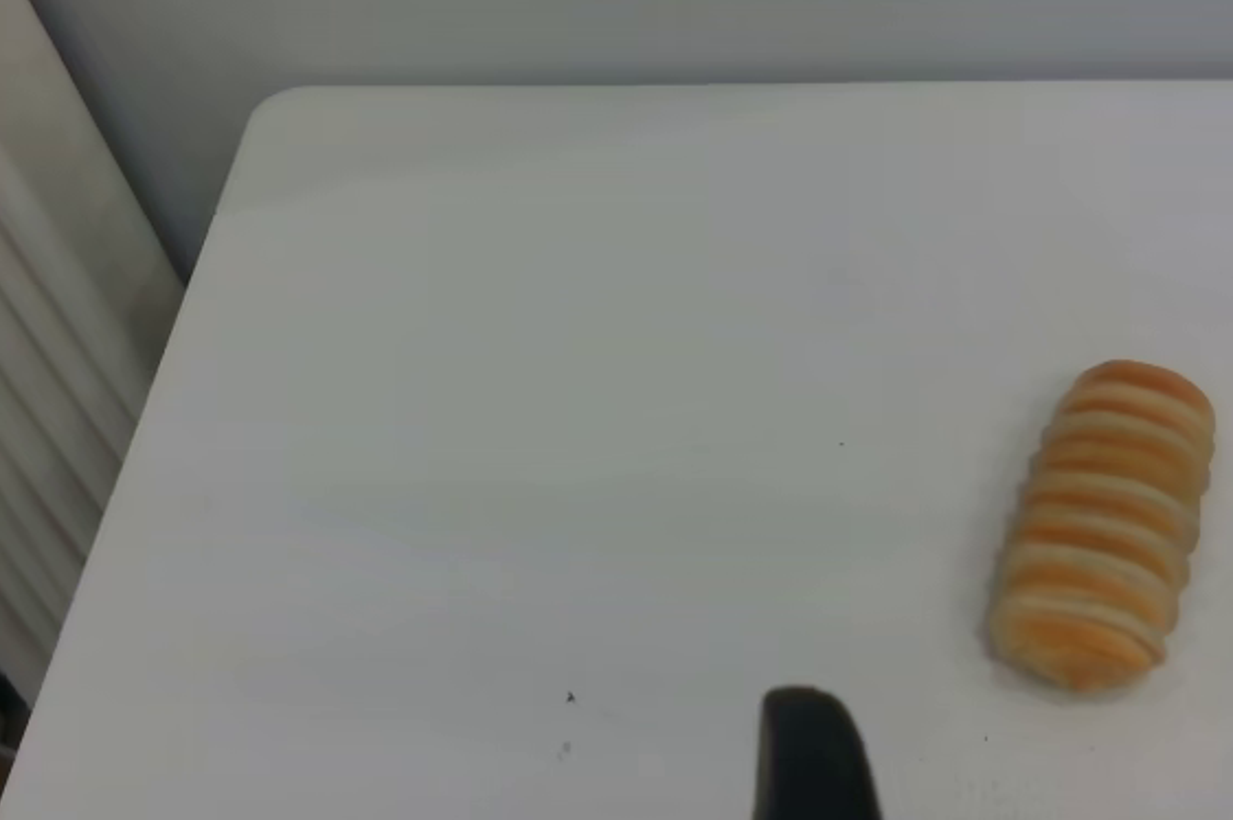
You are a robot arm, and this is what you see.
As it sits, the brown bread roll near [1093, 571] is 4.0 cm tall.
